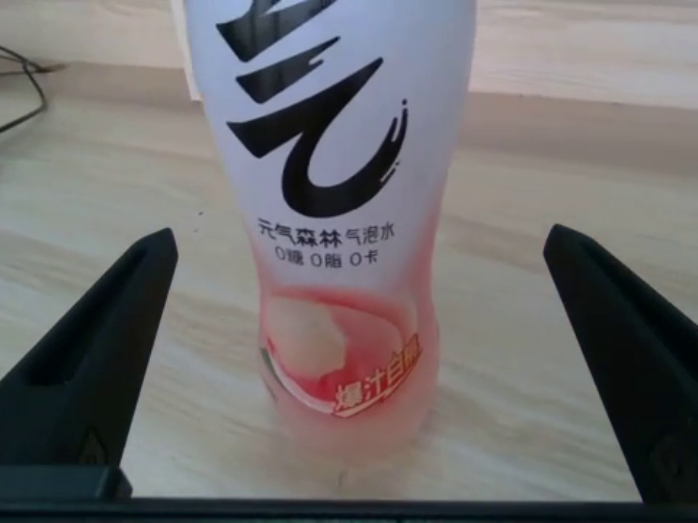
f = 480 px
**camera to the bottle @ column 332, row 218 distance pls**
10.5 cm

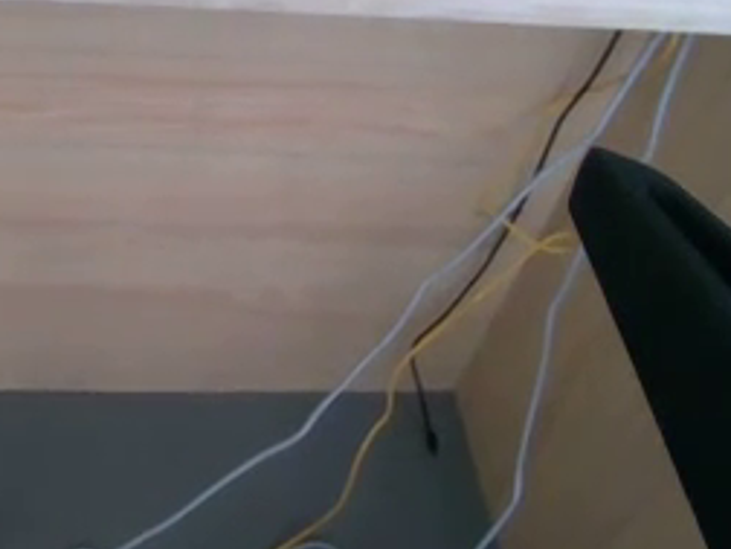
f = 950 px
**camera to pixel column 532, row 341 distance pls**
112.9 cm

